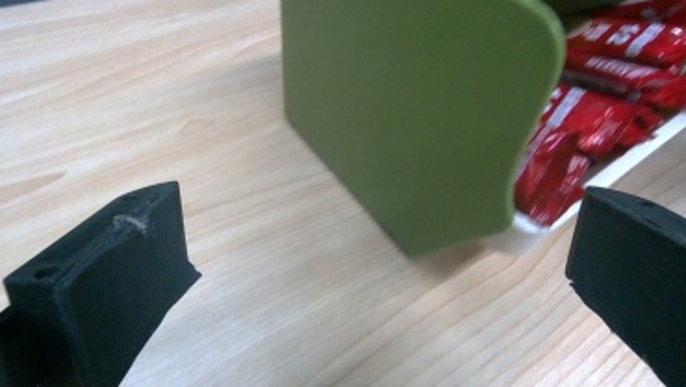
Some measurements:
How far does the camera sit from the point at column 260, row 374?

16.0 cm.

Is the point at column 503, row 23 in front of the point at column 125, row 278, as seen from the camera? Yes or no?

No.

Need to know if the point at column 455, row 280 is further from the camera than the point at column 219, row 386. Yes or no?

Yes.

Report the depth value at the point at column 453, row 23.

12.0 cm.

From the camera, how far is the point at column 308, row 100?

21.3 cm.

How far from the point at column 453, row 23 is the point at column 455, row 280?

11.9 cm.

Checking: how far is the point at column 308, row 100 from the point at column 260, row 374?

13.3 cm.

